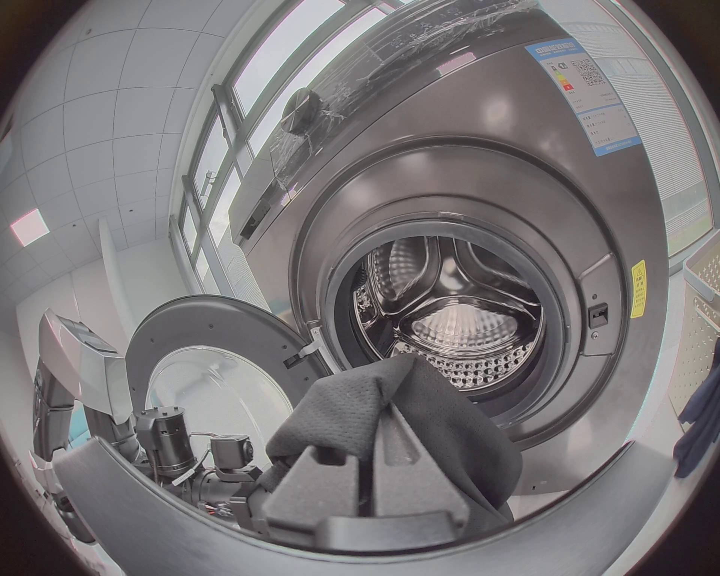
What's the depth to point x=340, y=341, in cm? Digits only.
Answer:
31.6
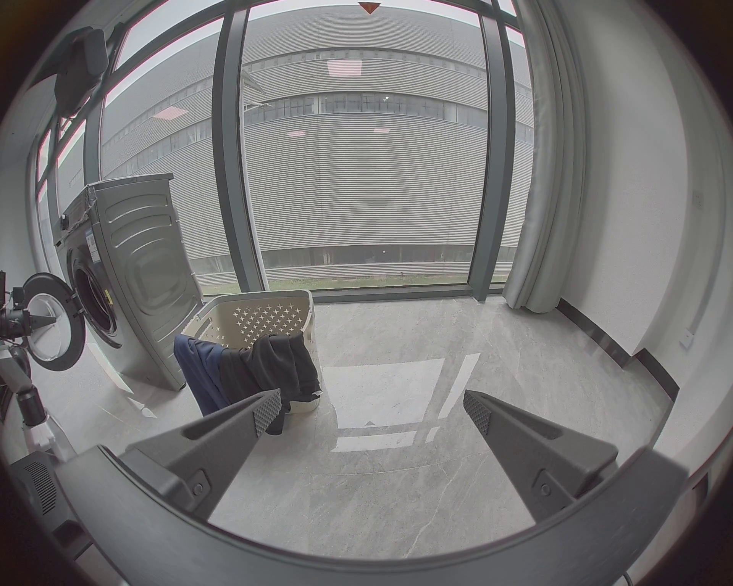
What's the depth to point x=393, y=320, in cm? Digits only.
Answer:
108.4
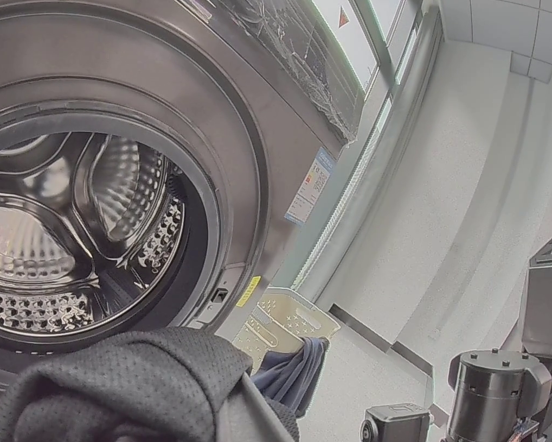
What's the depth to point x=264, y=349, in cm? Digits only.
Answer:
73.0
